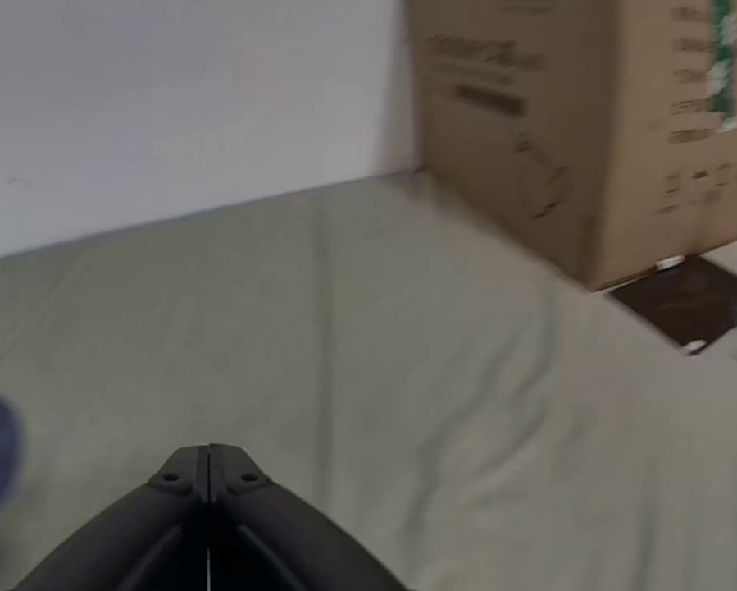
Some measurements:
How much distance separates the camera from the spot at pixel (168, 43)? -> Maybe 30.8 in.
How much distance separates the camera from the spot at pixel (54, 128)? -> Maybe 30.3 in.
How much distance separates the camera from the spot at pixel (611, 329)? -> Maybe 22.4 in.
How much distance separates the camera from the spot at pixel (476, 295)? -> Maybe 25.4 in.
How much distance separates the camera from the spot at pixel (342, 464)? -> Maybe 16.6 in.
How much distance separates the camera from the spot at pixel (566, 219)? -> Maybe 26.3 in.
